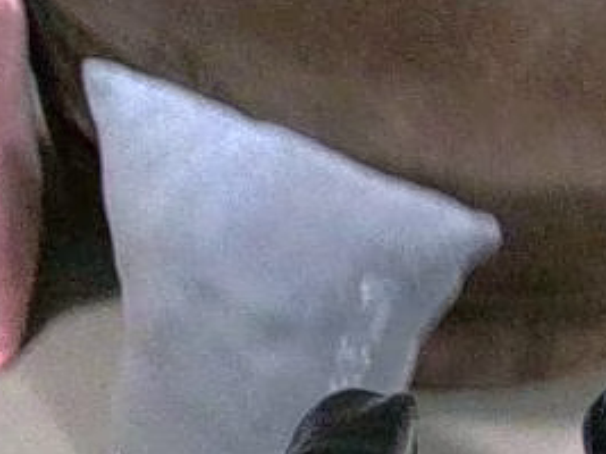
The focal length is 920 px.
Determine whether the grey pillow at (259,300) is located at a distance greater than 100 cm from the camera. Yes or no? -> no
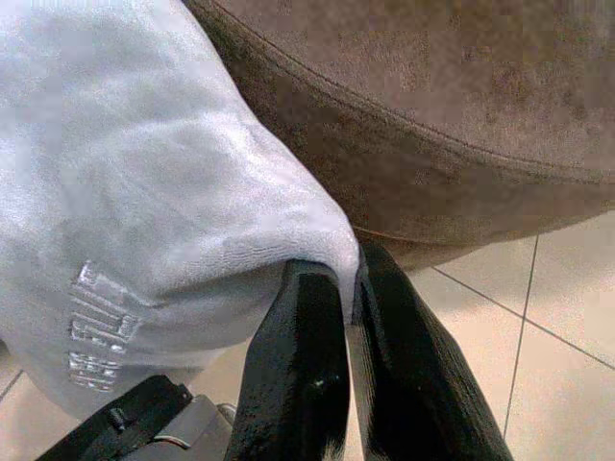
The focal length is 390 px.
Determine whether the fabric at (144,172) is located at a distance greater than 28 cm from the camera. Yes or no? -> no
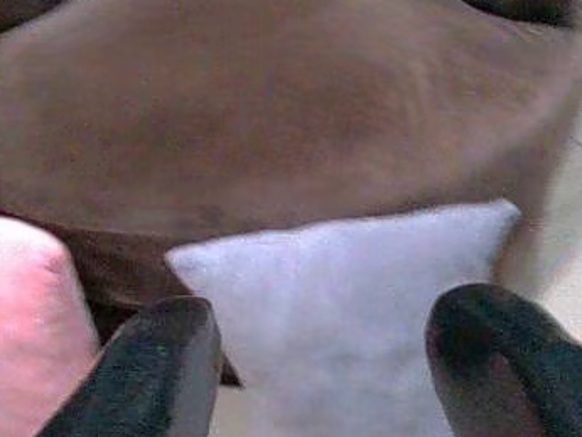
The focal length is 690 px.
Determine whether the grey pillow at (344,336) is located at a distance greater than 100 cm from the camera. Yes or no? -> no
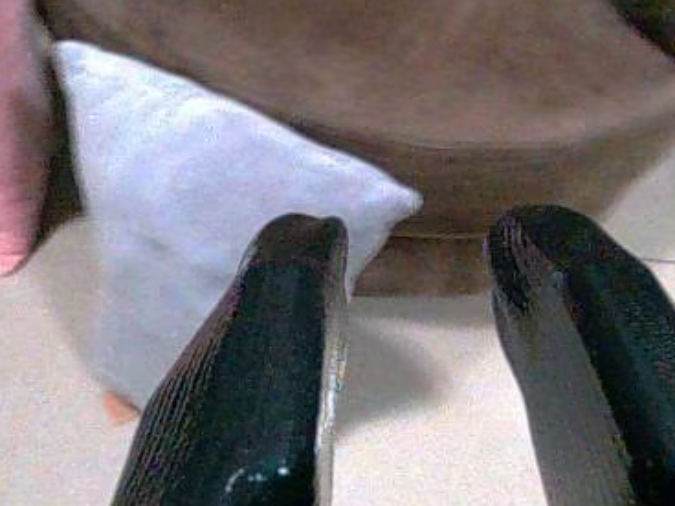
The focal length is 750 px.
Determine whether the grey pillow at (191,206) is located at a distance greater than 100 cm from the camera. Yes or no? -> no
